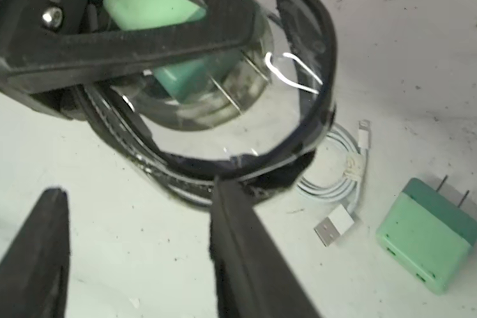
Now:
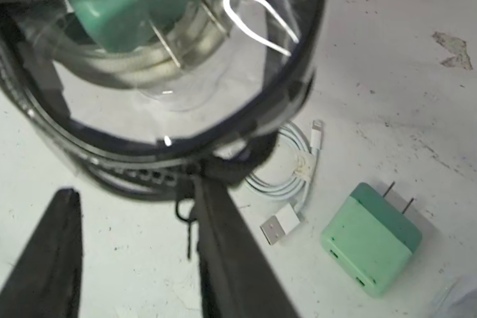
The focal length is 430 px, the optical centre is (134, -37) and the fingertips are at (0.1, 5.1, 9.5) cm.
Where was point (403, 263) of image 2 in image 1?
[463, 256]
